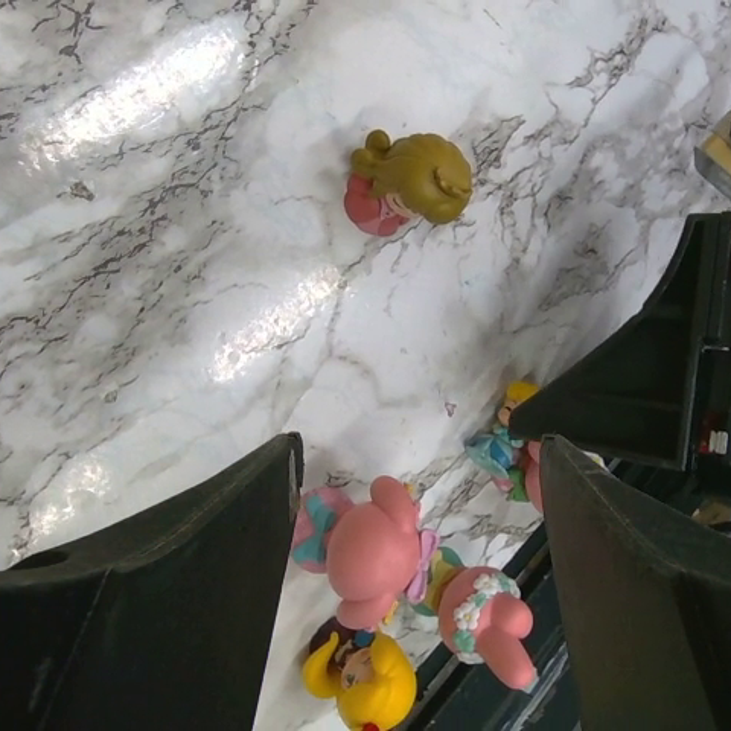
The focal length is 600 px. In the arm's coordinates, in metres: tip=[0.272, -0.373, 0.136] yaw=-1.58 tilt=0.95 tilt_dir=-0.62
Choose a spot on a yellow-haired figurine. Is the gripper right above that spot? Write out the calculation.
Yellow-haired figurine: at (360, 669)
Spot straight below the gripper: (247, 386)
Offset right in the image ≈ 0.028 m
Offset up in the image ≈ -0.120 m
Image right, in the arm's axes = (cos(yaw), sin(yaw)) = (cos(-1.58), sin(-1.58)) = (-0.009, -1.000)
Image up, in the arm's axes = (-sin(yaw), cos(yaw)) = (1.000, -0.009)
Move = offset right × image right + offset up × image up = 0.028 × (-0.009, -1.000) + (-0.120) × (1.000, -0.009) = (-0.120, -0.027) m
New position = tip + move = (0.272, -0.373) + (-0.120, -0.027) = (0.152, -0.400) m
Length of the move = √((-0.120)² + (-0.027)²) = 0.123 m
Lined up (within 0.02 m)? 0.123 ≥ 0.02, so no
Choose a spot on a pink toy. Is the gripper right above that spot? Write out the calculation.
Pink toy: at (370, 547)
Spot straight below the gripper: (247, 386)
Offset right in the image ≈ 0.028 m
Offset up in the image ≈ -0.060 m
Image right, in the arm's axes = (cos(yaw), sin(yaw)) = (cos(-1.58), sin(-1.58)) = (-0.009, -1.000)
Image up, in the arm's axes = (-sin(yaw), cos(yaw)) = (1.000, -0.009)
Move = offset right × image right + offset up × image up = 0.028 × (-0.009, -1.000) + (-0.060) × (1.000, -0.009) = (-0.060, -0.027) m
New position = tip + move = (0.272, -0.373) + (-0.060, -0.027) = (0.212, -0.400) m
Length of the move = √((-0.060)² + (-0.027)²) = 0.066 m
Lined up (within 0.02 m)? 0.066 ≥ 0.02, so no
